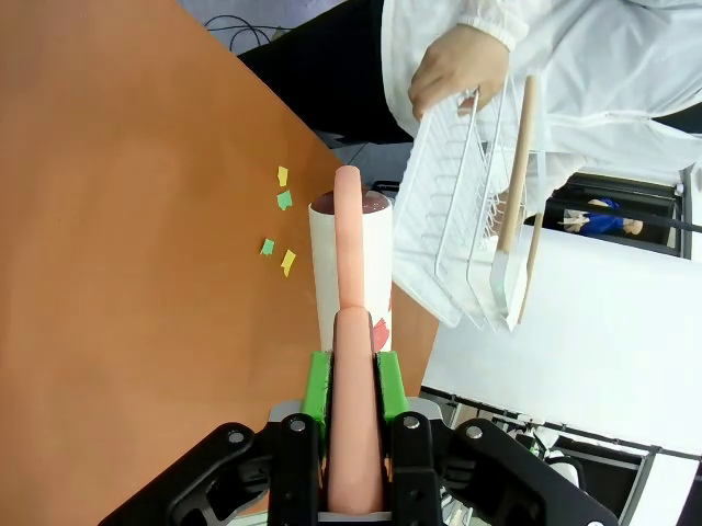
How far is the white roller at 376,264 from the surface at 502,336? Around 154 centimeters.
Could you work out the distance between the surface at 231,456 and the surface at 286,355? Around 50 centimeters.
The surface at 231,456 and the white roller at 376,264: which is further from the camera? The white roller at 376,264.
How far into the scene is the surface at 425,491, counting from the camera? Around 8 centimeters.
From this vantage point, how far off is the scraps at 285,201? Around 53 centimeters.
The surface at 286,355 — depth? Around 58 centimeters.
